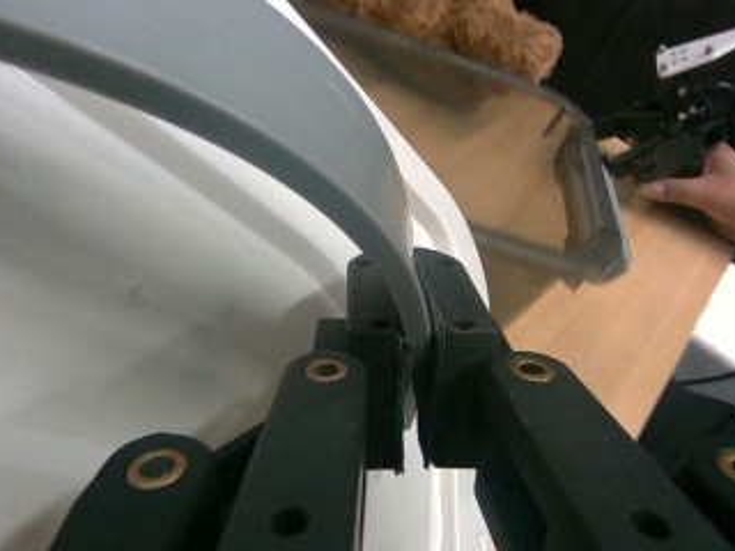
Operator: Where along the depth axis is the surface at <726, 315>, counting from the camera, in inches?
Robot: Estimated at 47.0 in.
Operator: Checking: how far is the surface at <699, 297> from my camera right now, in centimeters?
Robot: The surface at <699, 297> sits about 43.3 cm away.
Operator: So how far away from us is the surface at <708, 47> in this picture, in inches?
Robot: It's roughly 16.5 in from the lens.
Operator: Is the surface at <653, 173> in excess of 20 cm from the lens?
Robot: Yes.
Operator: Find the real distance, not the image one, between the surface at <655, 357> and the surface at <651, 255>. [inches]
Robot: Roughly 4.8 in.
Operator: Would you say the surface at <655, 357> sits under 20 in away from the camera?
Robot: Yes.
